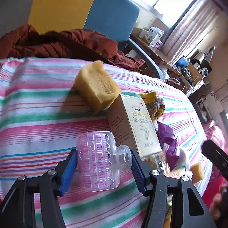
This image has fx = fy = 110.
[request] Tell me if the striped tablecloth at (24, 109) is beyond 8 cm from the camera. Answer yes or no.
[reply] yes
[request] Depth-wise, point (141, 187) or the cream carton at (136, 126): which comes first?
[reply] point (141, 187)
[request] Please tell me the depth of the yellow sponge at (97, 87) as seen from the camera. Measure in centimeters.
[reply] 16.1
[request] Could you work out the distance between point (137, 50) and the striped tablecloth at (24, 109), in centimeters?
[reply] 78.1
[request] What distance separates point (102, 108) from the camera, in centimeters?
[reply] 17.1
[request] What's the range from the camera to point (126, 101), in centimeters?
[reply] 16.0
